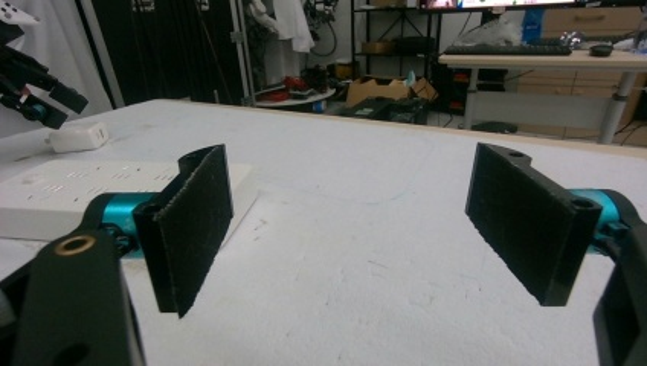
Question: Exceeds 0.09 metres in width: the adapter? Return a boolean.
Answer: false

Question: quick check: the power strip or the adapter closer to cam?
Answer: the power strip

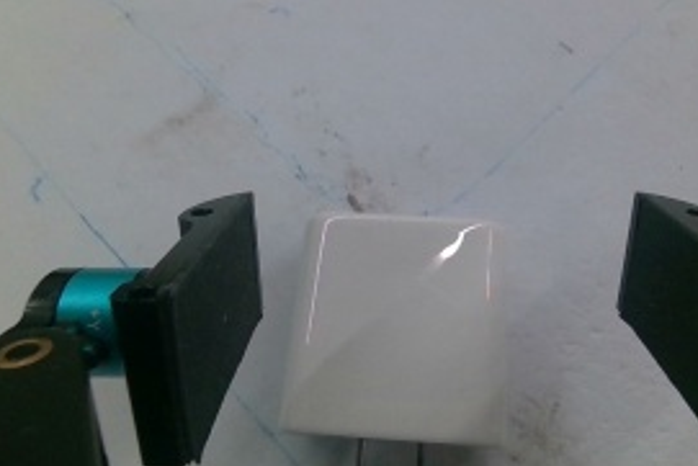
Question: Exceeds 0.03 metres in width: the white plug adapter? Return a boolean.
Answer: true

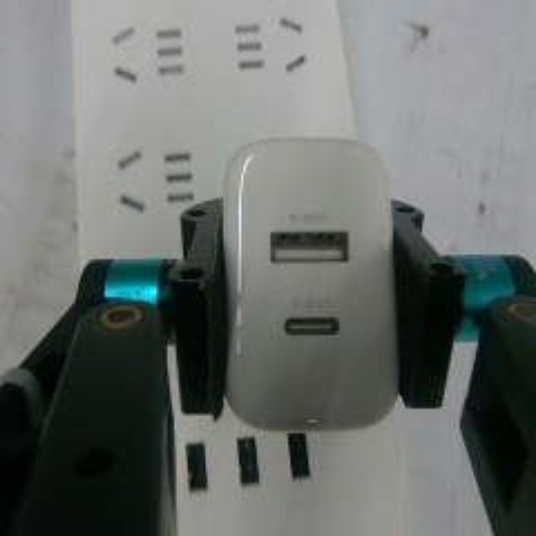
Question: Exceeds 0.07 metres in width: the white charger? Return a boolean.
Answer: false

